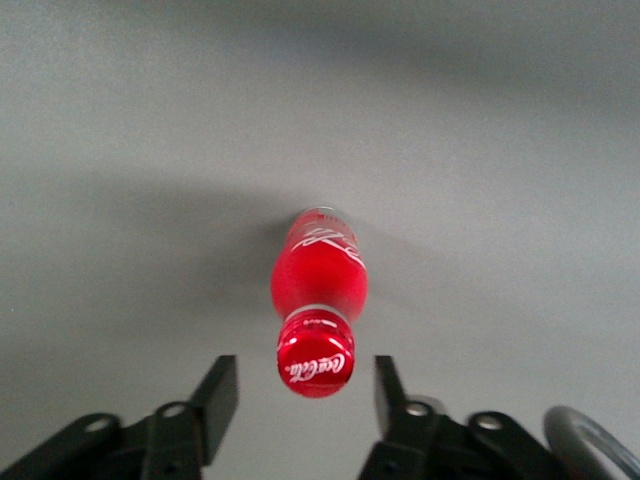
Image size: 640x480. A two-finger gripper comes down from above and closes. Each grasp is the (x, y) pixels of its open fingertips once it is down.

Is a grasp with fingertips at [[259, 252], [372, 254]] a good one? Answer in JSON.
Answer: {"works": false, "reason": "slips"}

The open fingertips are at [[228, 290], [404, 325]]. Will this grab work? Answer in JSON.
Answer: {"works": true}

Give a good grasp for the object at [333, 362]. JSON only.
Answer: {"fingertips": [[254, 322], [375, 322]]}

